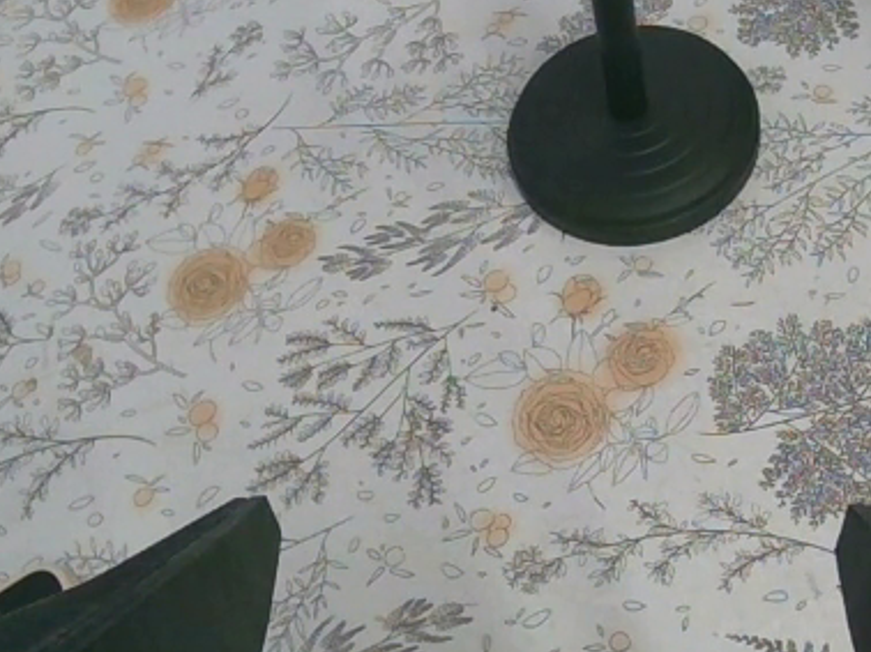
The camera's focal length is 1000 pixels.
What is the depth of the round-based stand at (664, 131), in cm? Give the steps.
True size ≈ 11.0 cm
Edges: (512, 158), (760, 115)
Size in the image = √((760 − 512)² + (158 − 115)²) = 252 px
Distance = focal length × true size ÷ size in the image = 1000 × 11.0 ÷ 252 = 43.7 cm
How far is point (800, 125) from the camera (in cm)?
43.8
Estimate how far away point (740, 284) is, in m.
0.41
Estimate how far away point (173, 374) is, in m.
0.44
